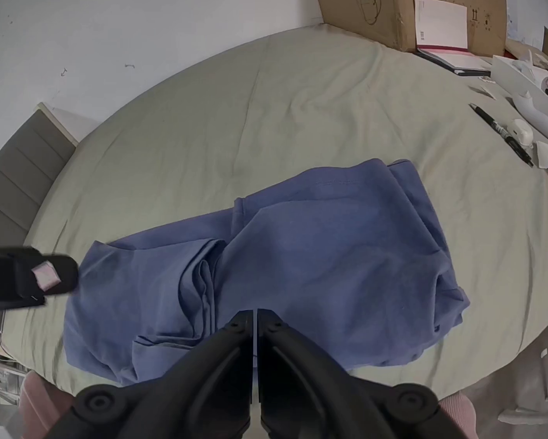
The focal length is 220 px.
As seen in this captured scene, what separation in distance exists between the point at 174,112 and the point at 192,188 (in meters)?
0.336

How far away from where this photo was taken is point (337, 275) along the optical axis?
0.543ft

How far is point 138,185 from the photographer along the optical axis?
1.116 ft

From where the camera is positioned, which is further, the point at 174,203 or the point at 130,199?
the point at 130,199

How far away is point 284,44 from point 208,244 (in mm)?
736

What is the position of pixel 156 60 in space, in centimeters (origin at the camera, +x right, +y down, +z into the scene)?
(-52.9, -75.6, 75.5)

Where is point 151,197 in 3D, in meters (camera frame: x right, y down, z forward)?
(-0.189, -0.035, 0.305)

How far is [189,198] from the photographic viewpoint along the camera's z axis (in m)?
0.276

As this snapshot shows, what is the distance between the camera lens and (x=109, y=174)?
0.418 metres

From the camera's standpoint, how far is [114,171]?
0.418 metres

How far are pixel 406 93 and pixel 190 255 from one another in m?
0.399

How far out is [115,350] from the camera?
0.550ft

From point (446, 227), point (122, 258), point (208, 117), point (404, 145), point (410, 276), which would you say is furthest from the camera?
point (208, 117)

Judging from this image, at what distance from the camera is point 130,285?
22.3 cm

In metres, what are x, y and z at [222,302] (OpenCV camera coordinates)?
(-0.045, 0.075, 0.185)

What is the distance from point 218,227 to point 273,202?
0.212 ft

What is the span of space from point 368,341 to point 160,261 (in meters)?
0.227

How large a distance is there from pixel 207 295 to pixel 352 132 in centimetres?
25.5

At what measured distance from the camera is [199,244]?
0.221 meters

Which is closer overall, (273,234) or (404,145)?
(273,234)

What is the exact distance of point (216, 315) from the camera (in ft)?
0.590

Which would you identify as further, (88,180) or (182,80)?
(182,80)

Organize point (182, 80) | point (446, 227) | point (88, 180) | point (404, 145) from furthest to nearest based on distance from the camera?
point (182, 80), point (88, 180), point (404, 145), point (446, 227)
